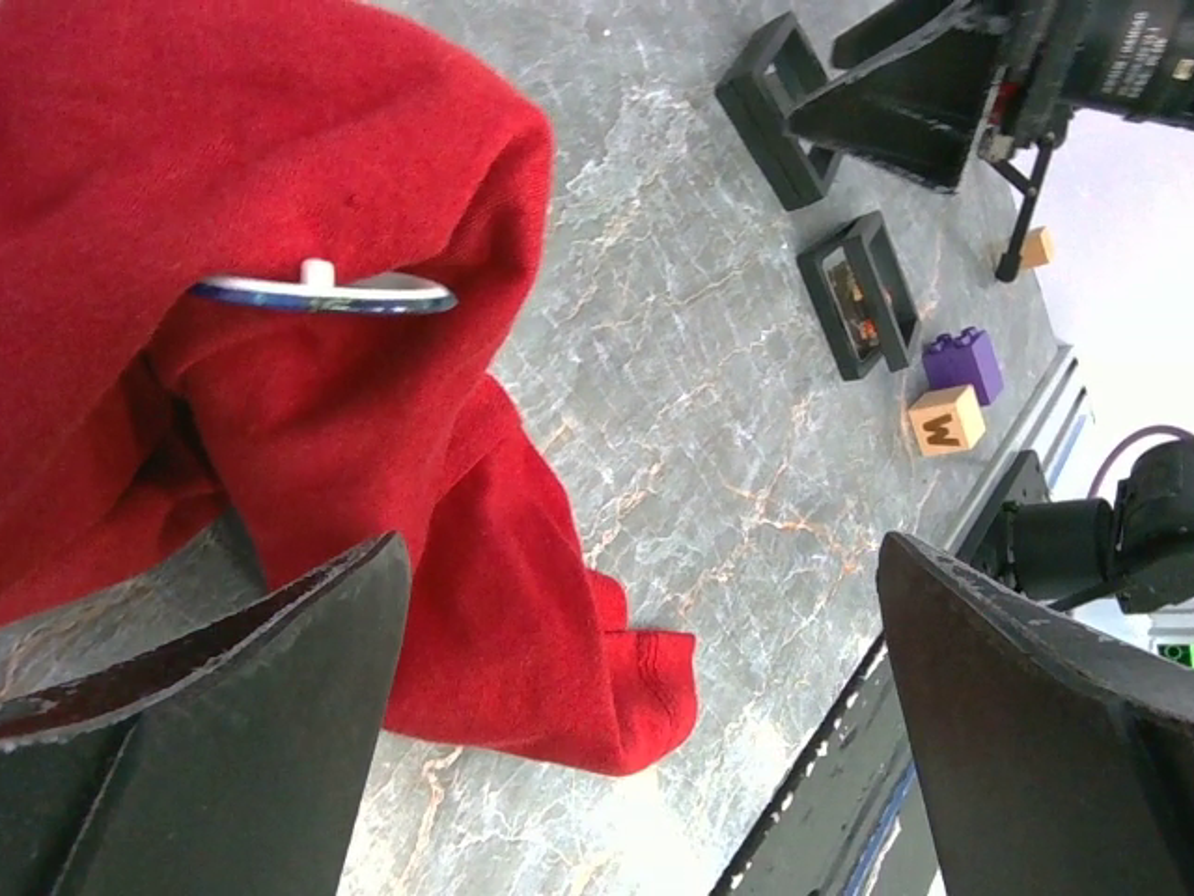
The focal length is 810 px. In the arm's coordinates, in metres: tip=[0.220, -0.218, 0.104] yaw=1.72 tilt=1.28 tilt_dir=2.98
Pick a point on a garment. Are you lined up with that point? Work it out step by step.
Garment: at (114, 148)
Spot straight below the gripper: (463, 576)
Offset right in the picture: about -0.087 m
Offset up in the picture: about 0.052 m
Picture right, in the arm's axes = (cos(yaw), sin(yaw)) = (cos(1.72), sin(1.72)) = (-0.149, 0.989)
Picture up, in the arm's axes = (-sin(yaw), cos(yaw)) = (-0.989, -0.149)
Move = offset right * picture right + offset up * picture up = -0.087 * (-0.149, 0.989) + 0.052 * (-0.989, -0.149) = (-0.038, -0.094) m
Target = tip + move = (0.220, -0.218) + (-0.038, -0.094) = (0.182, -0.312) m
Length of the move = sqrt((-0.038)^2 + (-0.094)^2) = 0.101 m
Lined up (within 0.02 m)? 0.101 >= 0.02, so no
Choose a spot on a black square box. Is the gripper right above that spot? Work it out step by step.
Black square box: at (775, 75)
Spot straight below the gripper: (463, 576)
Offset right in the picture: about 0.162 m
Offset up in the picture: about 0.244 m
Picture right, in the arm's axes = (cos(yaw), sin(yaw)) = (cos(1.72), sin(1.72)) = (-0.149, 0.989)
Picture up, in the arm's axes = (-sin(yaw), cos(yaw)) = (-0.989, -0.149)
Move = offset right * picture right + offset up * picture up = 0.162 * (-0.149, 0.989) + 0.244 * (-0.989, -0.149) = (-0.265, 0.124) m
Target = tip + move = (0.220, -0.218) + (-0.265, 0.124) = (-0.045, -0.094) m
Length of the move = sqrt((-0.265)^2 + 0.124^2) = 0.293 m
Lined up (within 0.02 m)? 0.293 >= 0.02, so no
